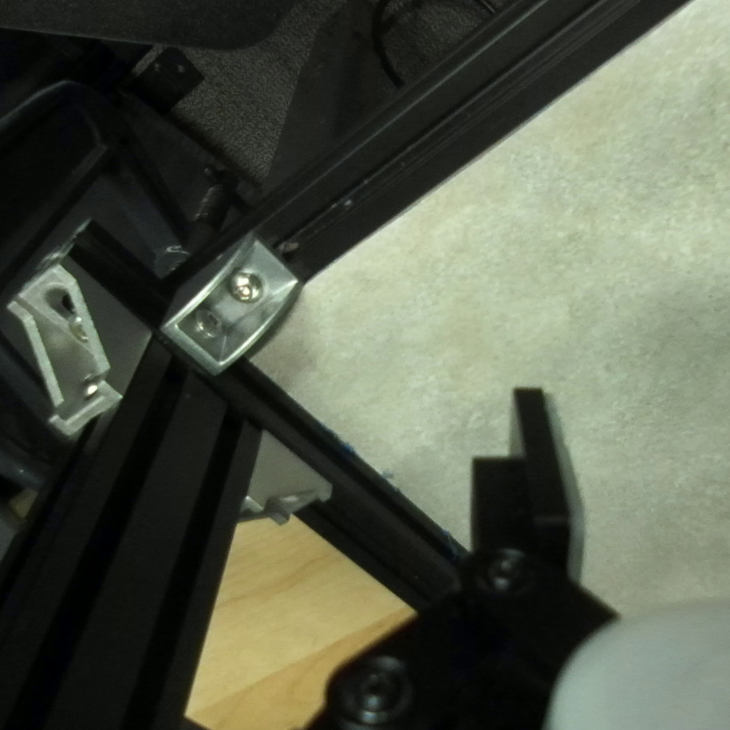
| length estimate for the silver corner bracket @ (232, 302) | 3 cm |
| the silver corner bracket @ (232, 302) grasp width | 2 cm |
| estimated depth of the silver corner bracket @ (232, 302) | 23 cm |
